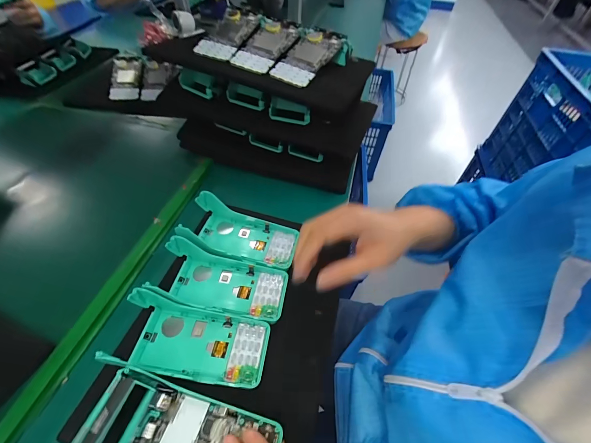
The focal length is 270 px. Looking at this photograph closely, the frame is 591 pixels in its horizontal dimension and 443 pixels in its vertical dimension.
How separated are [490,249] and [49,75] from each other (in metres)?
1.010

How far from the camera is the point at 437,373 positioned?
231 mm

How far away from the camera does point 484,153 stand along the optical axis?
122.1 centimetres

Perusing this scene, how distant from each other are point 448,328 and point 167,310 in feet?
1.061

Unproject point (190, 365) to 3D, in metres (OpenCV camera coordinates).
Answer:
(-0.121, 0.168, 0.313)

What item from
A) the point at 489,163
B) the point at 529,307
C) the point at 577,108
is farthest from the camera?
the point at 489,163

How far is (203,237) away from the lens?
427 mm

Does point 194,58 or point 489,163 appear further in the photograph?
point 489,163

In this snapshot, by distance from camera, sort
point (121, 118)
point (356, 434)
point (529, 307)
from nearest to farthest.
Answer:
point (529, 307) → point (356, 434) → point (121, 118)

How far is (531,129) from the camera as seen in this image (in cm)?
92.2

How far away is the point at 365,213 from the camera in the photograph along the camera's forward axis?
0.293 meters

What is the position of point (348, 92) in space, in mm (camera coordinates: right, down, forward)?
(85, -206, 431)

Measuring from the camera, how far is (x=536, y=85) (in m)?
0.990

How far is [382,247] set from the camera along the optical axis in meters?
0.275

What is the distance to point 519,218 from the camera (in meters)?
0.239

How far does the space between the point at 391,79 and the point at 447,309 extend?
2166 millimetres

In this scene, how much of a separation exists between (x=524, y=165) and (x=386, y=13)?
5.520 feet

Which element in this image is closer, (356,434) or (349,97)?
(356,434)

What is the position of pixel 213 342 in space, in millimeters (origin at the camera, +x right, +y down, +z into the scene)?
(-100, 148, 330)

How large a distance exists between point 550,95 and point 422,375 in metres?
1.186

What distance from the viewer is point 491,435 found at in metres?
0.192

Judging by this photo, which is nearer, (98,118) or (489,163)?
(98,118)

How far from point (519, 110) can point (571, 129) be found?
34.5 cm
